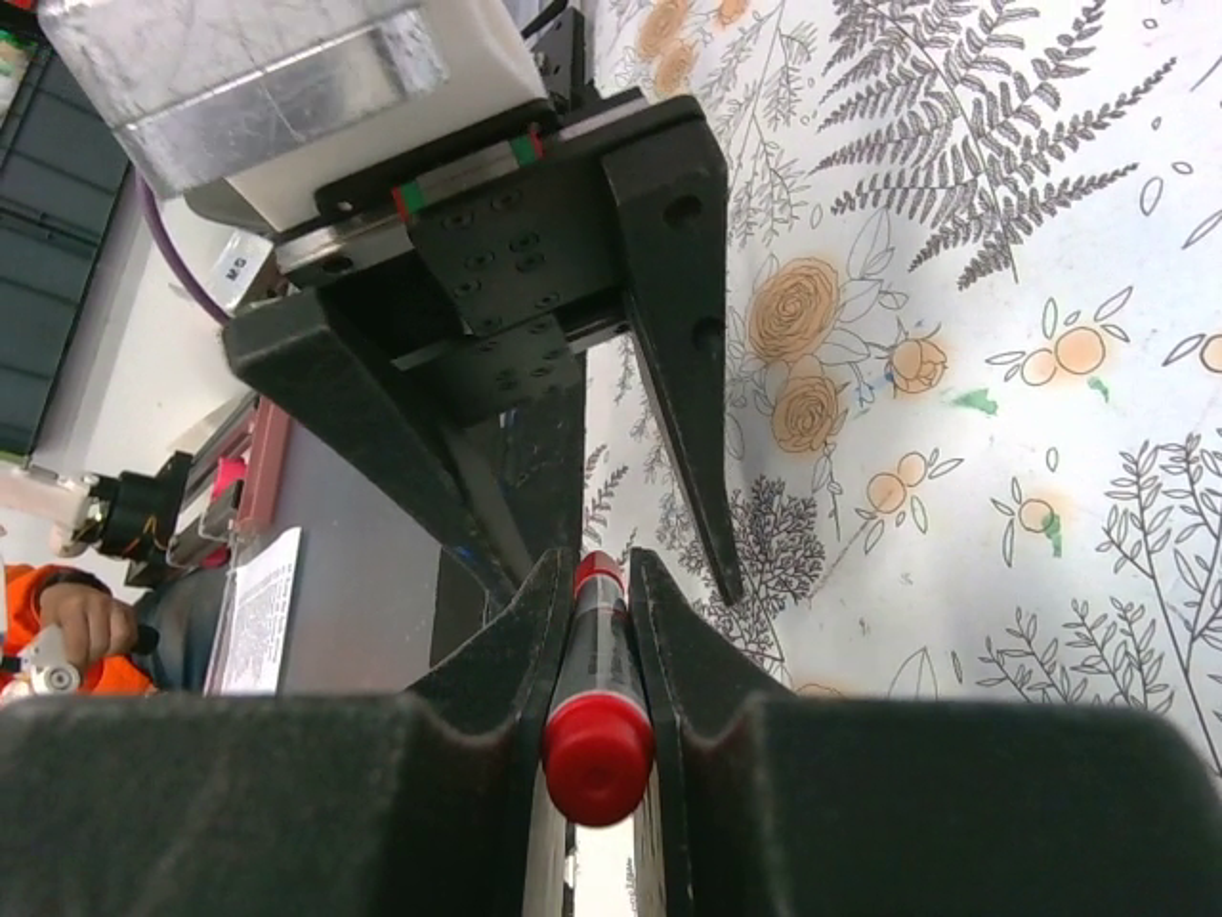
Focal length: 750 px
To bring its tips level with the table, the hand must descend 100 millimeters.
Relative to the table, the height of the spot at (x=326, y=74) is 178 millimeters.
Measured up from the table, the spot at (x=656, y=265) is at 106 millimeters.
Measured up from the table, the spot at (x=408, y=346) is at 128 millimeters.
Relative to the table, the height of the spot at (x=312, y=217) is 161 millimeters.
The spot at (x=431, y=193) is 147 millimeters above the table.
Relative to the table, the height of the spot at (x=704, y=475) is 65 millimeters.
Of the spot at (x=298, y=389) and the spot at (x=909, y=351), the spot at (x=909, y=351) is lower.
